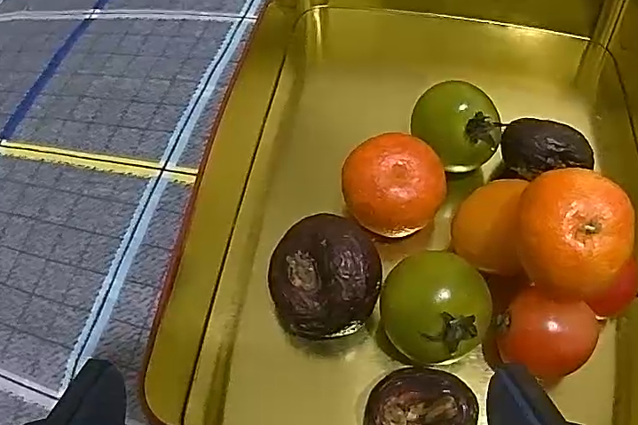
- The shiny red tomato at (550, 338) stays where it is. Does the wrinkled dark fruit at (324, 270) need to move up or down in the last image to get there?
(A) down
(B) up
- (A)
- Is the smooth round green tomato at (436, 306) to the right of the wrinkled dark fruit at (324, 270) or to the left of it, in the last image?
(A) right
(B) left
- (A)
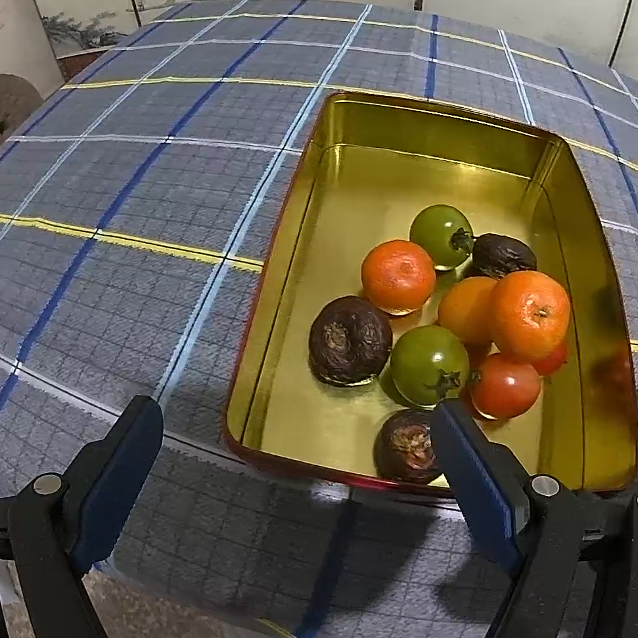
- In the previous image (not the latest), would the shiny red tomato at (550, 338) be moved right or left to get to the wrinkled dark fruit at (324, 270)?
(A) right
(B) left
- (B)
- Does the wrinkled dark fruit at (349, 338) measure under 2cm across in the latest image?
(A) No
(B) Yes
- (A)
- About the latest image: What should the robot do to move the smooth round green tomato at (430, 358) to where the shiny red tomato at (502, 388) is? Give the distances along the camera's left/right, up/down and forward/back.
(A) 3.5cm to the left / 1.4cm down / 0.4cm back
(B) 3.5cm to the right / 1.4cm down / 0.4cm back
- (B)
